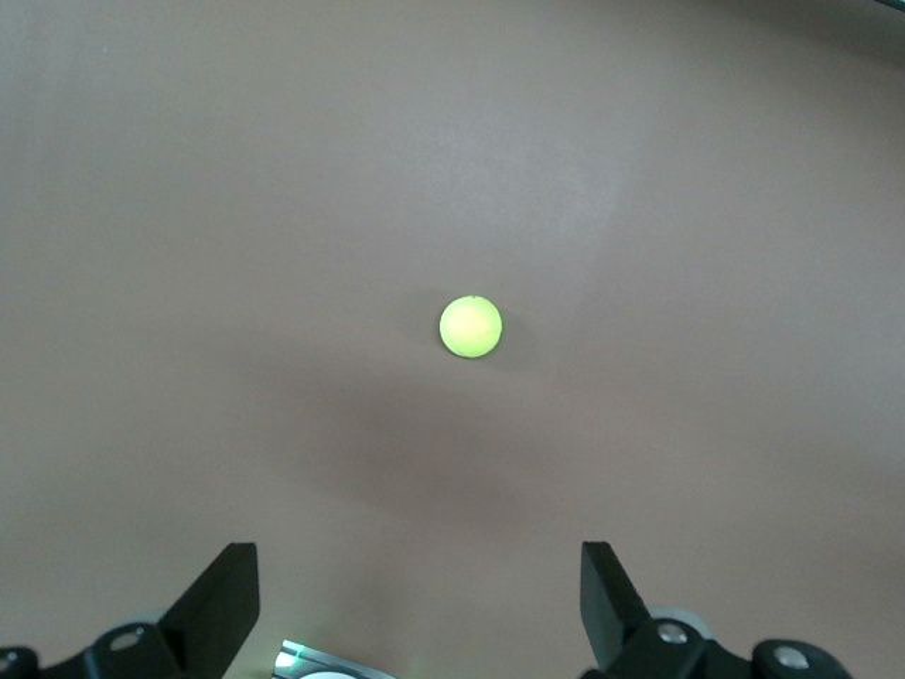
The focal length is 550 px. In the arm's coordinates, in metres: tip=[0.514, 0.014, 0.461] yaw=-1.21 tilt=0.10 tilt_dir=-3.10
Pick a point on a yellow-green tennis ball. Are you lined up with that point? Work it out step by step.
Yellow-green tennis ball: at (470, 321)
Where the gripper would land: (459, 333)
Error right in the image ≈ 0.011 m
Error up in the image ≈ 0.013 m
Image right, in the arm's axes = (cos(yaw), sin(yaw)) = (cos(-1.21), sin(-1.21)) = (0.353, -0.936)
Image up, in the arm's axes = (-sin(yaw), cos(yaw)) = (0.936, 0.353)
Move = error right × image right + error up × image up = 0.011 × (0.353, -0.936) + 0.013 × (0.936, 0.353) = (0.016, -0.006) m
Goal = tip + move = (0.514, 0.014) + (0.016, -0.006) = (0.530, 0.008) m
Distance to move = √(0.016² + (-0.006)²) = 0.017 m
Lined up (within 0.02 m)? 0.017 < 0.02, so yes
